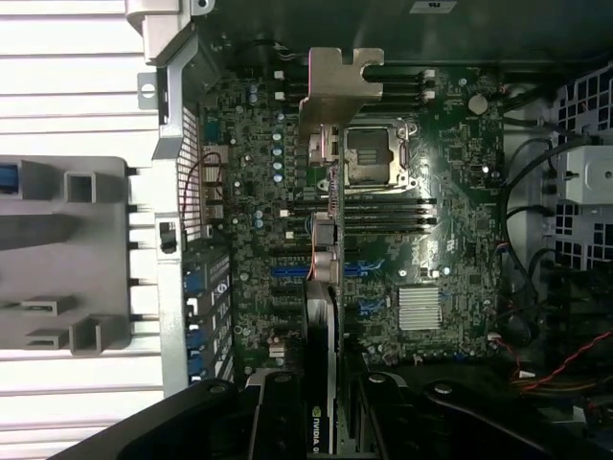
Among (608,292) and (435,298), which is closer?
(608,292)

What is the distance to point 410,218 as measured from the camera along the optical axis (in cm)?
38.9

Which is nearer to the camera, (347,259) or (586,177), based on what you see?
(586,177)

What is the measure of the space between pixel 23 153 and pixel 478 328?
0.52m

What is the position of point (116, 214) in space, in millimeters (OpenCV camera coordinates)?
(-202, -22, 399)

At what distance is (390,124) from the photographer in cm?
38.1

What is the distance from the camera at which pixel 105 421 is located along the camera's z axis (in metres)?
0.42

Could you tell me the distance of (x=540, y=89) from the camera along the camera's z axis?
39.5cm

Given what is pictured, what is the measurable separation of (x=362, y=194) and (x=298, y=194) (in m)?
0.07

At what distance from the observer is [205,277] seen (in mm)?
282

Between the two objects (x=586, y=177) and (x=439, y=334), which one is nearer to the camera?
(x=586, y=177)

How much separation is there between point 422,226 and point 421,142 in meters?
0.09

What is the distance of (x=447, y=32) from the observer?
311 millimetres

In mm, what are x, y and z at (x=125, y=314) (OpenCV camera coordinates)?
(-195, 87, 407)

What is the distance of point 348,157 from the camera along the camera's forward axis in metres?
0.38

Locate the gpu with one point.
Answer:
(325, 316)

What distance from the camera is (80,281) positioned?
40.2 cm

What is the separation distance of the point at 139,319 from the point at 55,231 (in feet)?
0.41
